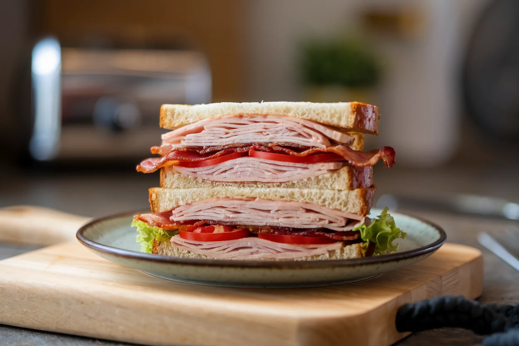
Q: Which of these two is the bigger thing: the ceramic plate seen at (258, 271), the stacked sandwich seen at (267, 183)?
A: the ceramic plate
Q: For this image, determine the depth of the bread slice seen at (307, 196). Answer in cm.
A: 52.9 cm
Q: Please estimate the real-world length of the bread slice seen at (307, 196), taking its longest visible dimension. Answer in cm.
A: 13.0 cm
